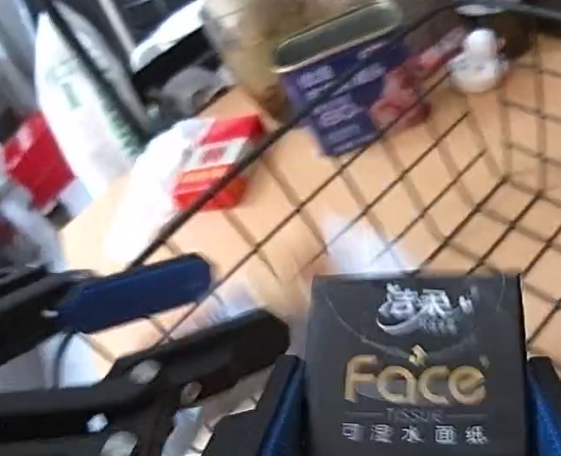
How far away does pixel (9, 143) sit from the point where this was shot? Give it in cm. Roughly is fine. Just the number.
224
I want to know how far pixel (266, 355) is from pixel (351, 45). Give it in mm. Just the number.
242
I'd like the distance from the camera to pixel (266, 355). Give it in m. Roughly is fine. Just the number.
0.15
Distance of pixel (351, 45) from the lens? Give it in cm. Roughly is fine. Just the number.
33
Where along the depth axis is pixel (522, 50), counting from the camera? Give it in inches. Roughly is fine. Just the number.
15
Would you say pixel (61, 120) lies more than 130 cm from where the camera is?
No.
